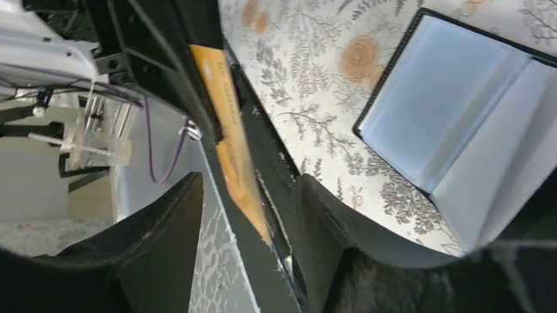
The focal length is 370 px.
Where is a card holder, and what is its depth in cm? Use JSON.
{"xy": [481, 111], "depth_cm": 21.0}
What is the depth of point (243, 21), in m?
0.488
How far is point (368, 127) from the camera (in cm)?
27.2
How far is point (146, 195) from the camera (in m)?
0.731
